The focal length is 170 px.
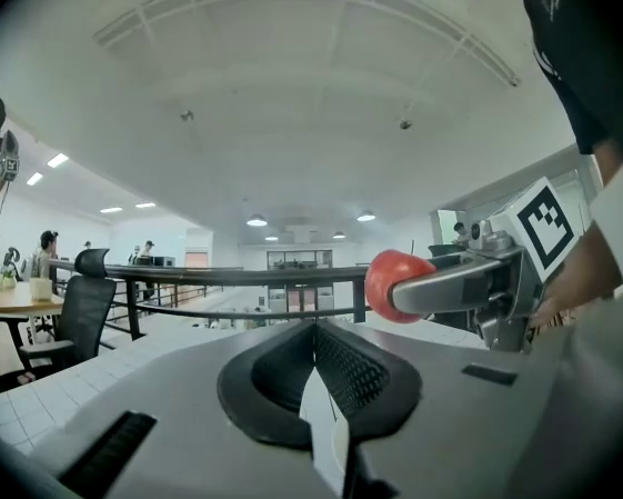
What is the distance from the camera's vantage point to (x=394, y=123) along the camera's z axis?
2138mm

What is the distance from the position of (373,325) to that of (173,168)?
3.744m

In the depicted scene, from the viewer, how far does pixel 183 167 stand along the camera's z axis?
2605 mm

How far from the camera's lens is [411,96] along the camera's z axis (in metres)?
1.615

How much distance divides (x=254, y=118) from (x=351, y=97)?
5.229 feet

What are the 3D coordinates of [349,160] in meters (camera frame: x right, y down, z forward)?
(0.775, -1.816, 3.098)

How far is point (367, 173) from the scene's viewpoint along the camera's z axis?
337.0 centimetres

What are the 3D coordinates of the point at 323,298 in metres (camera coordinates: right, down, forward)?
(0.605, 2.455, 8.226)

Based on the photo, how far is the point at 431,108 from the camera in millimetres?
1668

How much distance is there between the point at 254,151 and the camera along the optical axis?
2.935 m

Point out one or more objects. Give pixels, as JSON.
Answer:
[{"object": "apple", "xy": [393, 283]}]

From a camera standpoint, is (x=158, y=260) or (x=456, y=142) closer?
(x=456, y=142)

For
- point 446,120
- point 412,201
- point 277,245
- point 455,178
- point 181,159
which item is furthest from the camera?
point 277,245

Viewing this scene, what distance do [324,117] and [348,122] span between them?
15.83 inches

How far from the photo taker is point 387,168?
3101 millimetres

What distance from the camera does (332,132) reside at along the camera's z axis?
2.522 meters

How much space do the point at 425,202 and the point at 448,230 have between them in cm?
95.3

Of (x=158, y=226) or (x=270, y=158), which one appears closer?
(x=270, y=158)
